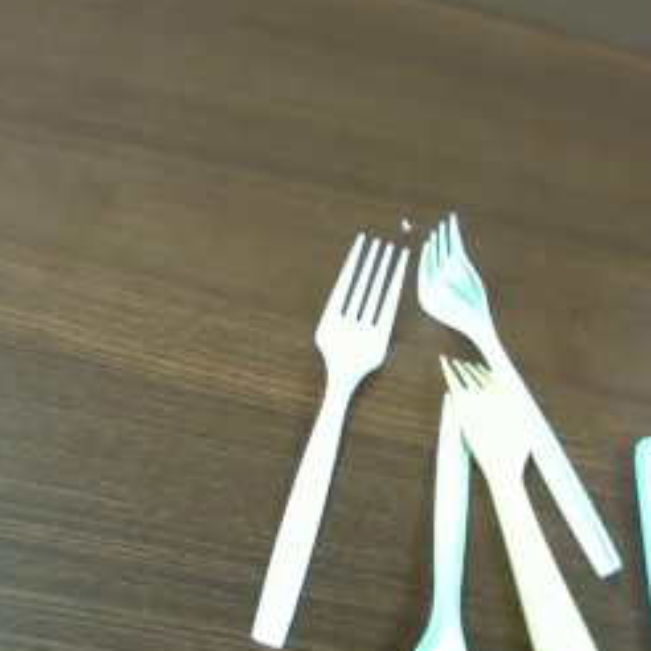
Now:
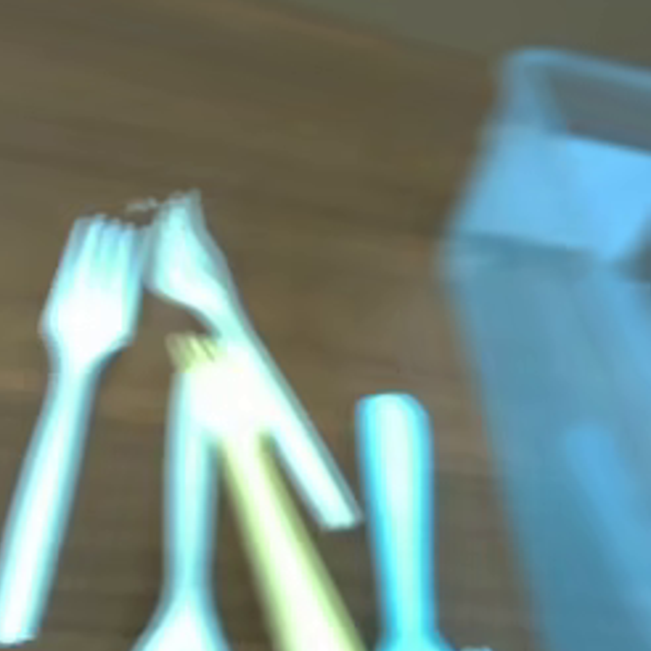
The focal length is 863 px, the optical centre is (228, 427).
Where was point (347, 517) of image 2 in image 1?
[613, 562]
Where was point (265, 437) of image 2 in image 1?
[530, 470]
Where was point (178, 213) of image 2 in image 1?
[443, 235]
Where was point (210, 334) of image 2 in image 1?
[481, 359]
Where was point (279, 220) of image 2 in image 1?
[546, 248]
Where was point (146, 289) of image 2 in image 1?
[414, 310]
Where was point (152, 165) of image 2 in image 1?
[417, 185]
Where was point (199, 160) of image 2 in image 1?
[465, 182]
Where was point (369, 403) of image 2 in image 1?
[640, 445]
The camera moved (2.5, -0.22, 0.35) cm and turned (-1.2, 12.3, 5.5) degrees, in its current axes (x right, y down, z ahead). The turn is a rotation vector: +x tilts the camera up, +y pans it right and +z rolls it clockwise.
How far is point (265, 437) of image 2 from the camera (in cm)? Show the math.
In image 1: (530, 470)
Lens distortion: small
Without the rotation = (530, 470) rotated by (1.2, -12.3, -5.5) degrees = (336, 431)
Disparity in x = 336 - 265 = 71 px
Pixels from centre = 336 - 228 = 108 px
Depth = (focal length * move right - pixels from centre * move ahead) / disparity = (863 * 2.5 - 108 * 0.35) / 71 = (2157.5 - 37.8) / 71 = 2119.7 / 71 = 29.9 cm
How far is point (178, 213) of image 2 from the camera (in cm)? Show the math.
In image 1: (443, 235)
Lens distortion: small
Without the rotation = (443, 235) rotated by (1.2, -12.3, -5.5) degrees = (235, 211)
Disparity in x = 235 - 178 = 57 px
Pixels from centre = 235 - 228 = 7 px
Depth = (focal length * move right - pixels from centre * move ahead) / disparity = (863 * 2.5 - 7 * 0.35) / 57 = (2157.5 - 2.45) / 57 = 2155.05 / 57 = 37.8 cm
